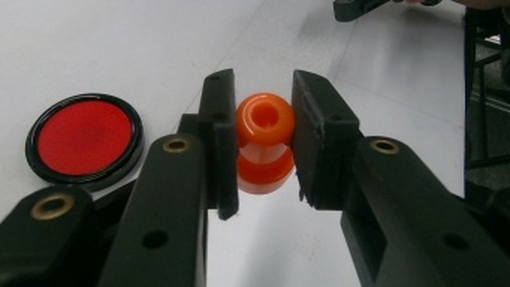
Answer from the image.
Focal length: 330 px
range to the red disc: 202 millimetres
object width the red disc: 55 millimetres
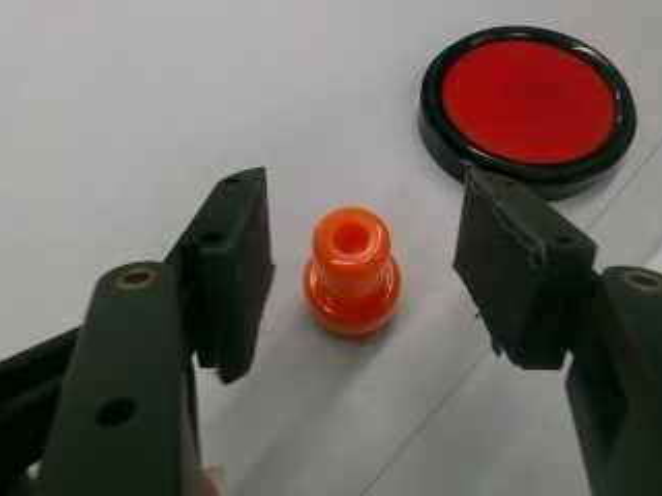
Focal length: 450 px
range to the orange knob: 99 millimetres
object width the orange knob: 25 millimetres
